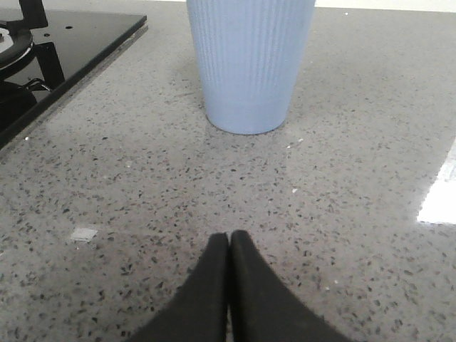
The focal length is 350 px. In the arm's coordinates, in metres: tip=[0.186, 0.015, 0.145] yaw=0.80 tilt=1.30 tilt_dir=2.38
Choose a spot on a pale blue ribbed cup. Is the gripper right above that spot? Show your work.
Pale blue ribbed cup: pixel (250, 64)
Where the gripper would land: (234, 309)
Error right in the image ≈ 0.012 m
Error up in the image ≈ 0.111 m
Image right, in the arm's axes = (cos(yaw), sin(yaw)) = (cos(0.80), sin(0.80)) = (0.697, 0.717)
Image up, in the arm's axes = (-sin(yaw), cos(yaw)) = (-0.717, 0.697)
Move = error right × image right + error up × image up = 0.012 × (0.697, 0.717) + 0.111 × (-0.717, 0.697) = (-0.071, 0.086) m
Goal = tip + move = (0.186, 0.015) + (-0.071, 0.086) = (0.115, 0.101) m
Distance to move = √((-0.071)² + 0.086²) = 0.112 m
Lined up (within 0.02 m)? 0.112 ≥ 0.02, so no
